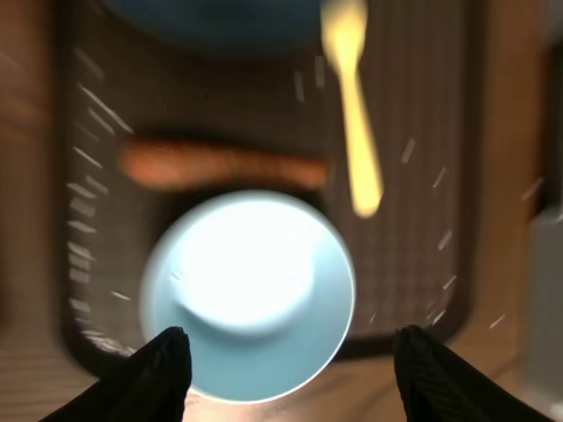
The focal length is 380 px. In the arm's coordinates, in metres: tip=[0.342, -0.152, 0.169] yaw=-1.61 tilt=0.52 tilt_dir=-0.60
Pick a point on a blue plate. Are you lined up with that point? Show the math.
Blue plate: pixel (251, 367)
Spot straight below the gripper: (215, 258)
Error right in the picture ≈ 0.023 m
Error up in the picture ≈ -0.070 m
Picture right, in the arm's axes = (cos(yaw), sin(yaw)) = (cos(-1.61), sin(-1.61)) = (-0.039, -0.999)
Picture up, in the arm's axes = (-sin(yaw), cos(yaw)) = (0.999, -0.039)
Move = error right * picture right + error up * picture up = 0.023 * (-0.039, -0.999) + (-0.070) * (0.999, -0.039) = (-0.071, -0.020) m
New position = tip + move = (0.342, -0.152) + (-0.071, -0.020) = (0.271, -0.172) m
Distance to move = sqrt((-0.071)^2 + (-0.020)^2) = 0.074 m
Lined up (within 0.02 m)? 0.074 >= 0.02, so no
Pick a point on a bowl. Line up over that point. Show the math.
Bowl: pixel (248, 283)
Spot straight below the gripper: (215, 258)
Error right in the picture ≈ 0.023 m
Error up in the picture ≈ -0.018 m
Picture right, in the arm's axes = (cos(yaw), sin(yaw)) = (cos(-1.61), sin(-1.61)) = (-0.039, -0.999)
Picture up, in the arm's axes = (-sin(yaw), cos(yaw)) = (0.999, -0.039)
Move = error right * picture right + error up * picture up = 0.023 * (-0.039, -0.999) + (-0.018) * (0.999, -0.039) = (-0.019, -0.022) m
New position = tip + move = (0.342, -0.152) + (-0.019, -0.022) = (0.323, -0.174) m
Distance to move = sqrt((-0.019)^2 + (-0.022)^2) = 0.029 m
Lined up to begin with (within 0.02 m)? 0.029 >= 0.02, so no
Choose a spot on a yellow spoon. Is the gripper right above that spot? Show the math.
Yellow spoon: pixel (339, 21)
Spot straight below the gripper: (215, 258)
Error right in the picture ≈ 0.083 m
Error up in the picture ≈ 0.162 m
Picture right, in the arm's axes = (cos(yaw), sin(yaw)) = (cos(-1.61), sin(-1.61)) = (-0.039, -0.999)
Picture up, in the arm's axes = (-sin(yaw), cos(yaw)) = (0.999, -0.039)
Move = error right * picture right + error up * picture up = 0.083 * (-0.039, -0.999) + 0.162 * (0.999, -0.039) = (0.159, -0.089) m
New position = tip + move = (0.342, -0.152) + (0.159, -0.089) = (0.501, -0.241) m
Distance to move = sqrt(0.159^2 + (-0.089)^2) = 0.182 m
Lined up (within 0.02 m)? 0.182 >= 0.02, so no
